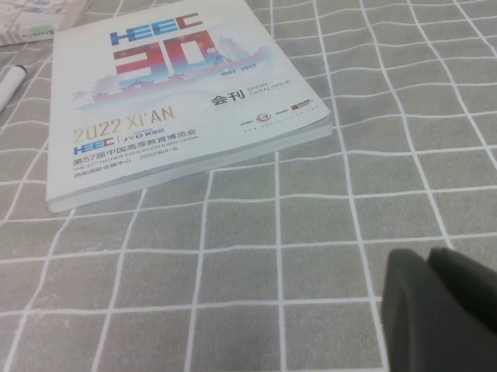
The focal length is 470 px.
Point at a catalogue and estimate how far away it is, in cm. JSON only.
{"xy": [155, 101], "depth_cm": 39.1}
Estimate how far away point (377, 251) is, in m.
0.268
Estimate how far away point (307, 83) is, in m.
0.402
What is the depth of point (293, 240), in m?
0.283
